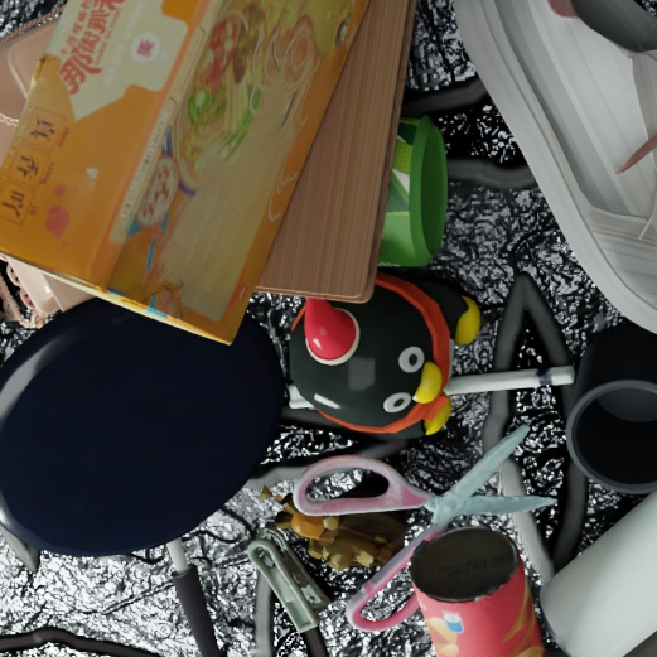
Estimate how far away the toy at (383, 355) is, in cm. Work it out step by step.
Opposite edges: (289, 333), (479, 332)
Physical span: about 10.9 cm
Apparent span = sqrt((479 - 289)^2 + (333 - 332)^2) = 190 px
Focal length: about 1160 px
Distance from the camera = focal length * physical span / apparent span = 1160 * 10.9 / 190 = 66.5 cm
